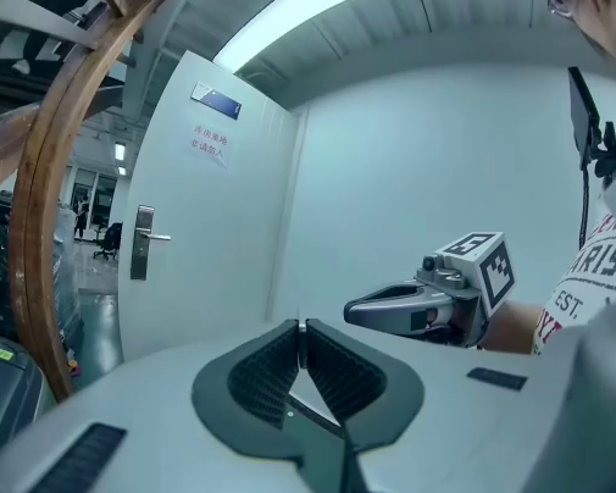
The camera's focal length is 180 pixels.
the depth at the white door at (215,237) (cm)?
91.4 cm

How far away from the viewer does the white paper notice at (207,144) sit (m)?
0.784 m

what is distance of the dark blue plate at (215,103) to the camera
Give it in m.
0.746 m

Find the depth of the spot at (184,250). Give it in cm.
80.9 cm

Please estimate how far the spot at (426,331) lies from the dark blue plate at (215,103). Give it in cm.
119.6 cm

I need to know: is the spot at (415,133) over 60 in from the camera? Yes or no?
No

